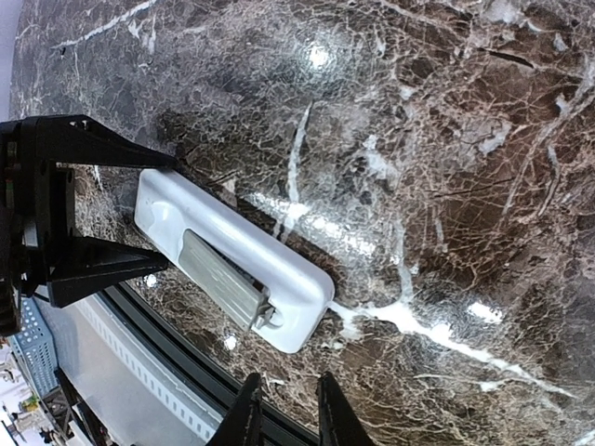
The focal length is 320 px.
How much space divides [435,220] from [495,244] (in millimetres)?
26

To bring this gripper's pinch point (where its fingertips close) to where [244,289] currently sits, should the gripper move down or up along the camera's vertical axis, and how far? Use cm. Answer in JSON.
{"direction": "up", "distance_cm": 2.3}

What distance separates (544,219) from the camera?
0.300 ft

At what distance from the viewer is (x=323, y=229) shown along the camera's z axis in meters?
0.141

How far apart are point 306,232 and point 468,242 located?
0.071 meters

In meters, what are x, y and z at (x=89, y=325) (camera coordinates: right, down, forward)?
(-0.250, 0.128, 0.332)

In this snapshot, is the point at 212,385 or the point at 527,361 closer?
the point at 527,361

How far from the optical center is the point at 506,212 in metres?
0.099

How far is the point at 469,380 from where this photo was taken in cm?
11.9

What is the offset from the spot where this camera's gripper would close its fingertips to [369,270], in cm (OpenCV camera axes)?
(3.4, -3.2, 4.0)

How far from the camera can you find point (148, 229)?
0.585 ft

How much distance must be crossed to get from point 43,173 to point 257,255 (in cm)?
12.0

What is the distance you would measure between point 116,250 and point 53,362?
629 mm

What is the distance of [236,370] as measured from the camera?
200 millimetres

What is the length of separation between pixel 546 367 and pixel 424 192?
0.098 meters

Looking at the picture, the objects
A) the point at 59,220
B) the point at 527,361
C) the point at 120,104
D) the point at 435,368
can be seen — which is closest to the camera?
the point at 527,361

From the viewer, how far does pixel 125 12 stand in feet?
0.584

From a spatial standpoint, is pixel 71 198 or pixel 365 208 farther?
pixel 71 198

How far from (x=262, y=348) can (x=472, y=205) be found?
0.456 feet

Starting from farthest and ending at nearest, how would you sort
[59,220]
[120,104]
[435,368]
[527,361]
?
[120,104], [59,220], [435,368], [527,361]

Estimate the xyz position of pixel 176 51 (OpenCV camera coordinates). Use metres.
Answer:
(-0.067, -0.102, 0.161)

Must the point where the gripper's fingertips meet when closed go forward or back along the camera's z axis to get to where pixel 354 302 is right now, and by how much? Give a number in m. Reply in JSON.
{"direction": "forward", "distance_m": 0.048}

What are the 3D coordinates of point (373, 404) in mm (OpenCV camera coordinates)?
(46, 98, 149)

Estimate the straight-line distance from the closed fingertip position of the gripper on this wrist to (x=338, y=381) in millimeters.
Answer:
77

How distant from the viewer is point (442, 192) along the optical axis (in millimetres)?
111

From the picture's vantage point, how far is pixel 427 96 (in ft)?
0.343

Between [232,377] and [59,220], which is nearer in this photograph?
[59,220]
